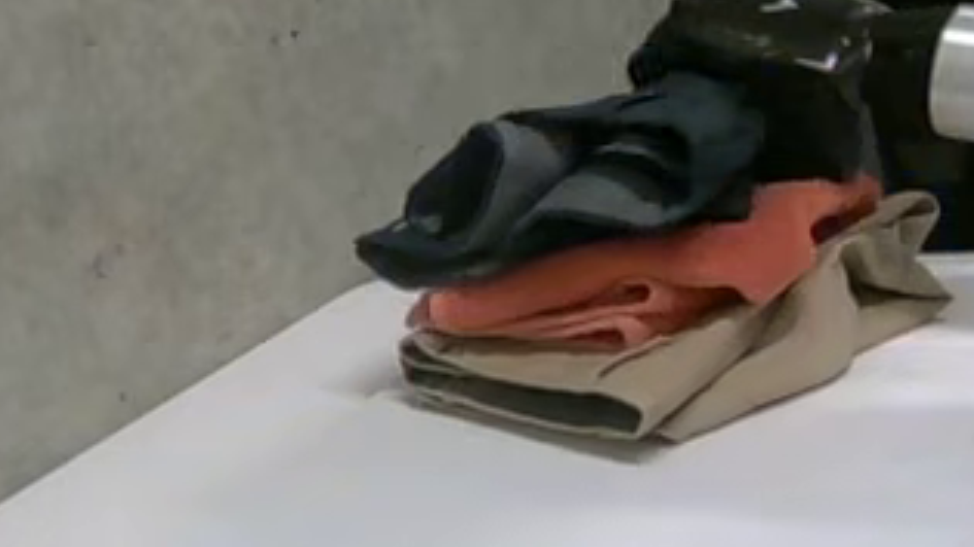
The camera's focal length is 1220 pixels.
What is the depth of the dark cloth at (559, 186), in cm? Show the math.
Real span ≈ 6.8 cm
Edge pixels: (542, 111), (572, 244)
Span in the image = √((572 − 542)² + (244 − 111)²) = 136 px
Distance = focal length × real span ÷ span in the image = 1220 × 6.8 ÷ 136 = 61.0 cm
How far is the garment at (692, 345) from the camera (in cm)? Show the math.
Real span ≈ 25.2 cm
Edge pixels: (468, 410), (932, 276)
Span in the image = √((932 − 468)² + (410 − 276)²) = 483 px
Distance = focal length × real span ÷ span in the image = 1220 × 25.2 ÷ 483 = 63.7 cm
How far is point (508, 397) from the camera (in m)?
0.629
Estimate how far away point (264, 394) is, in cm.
78.5
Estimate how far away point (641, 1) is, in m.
1.394
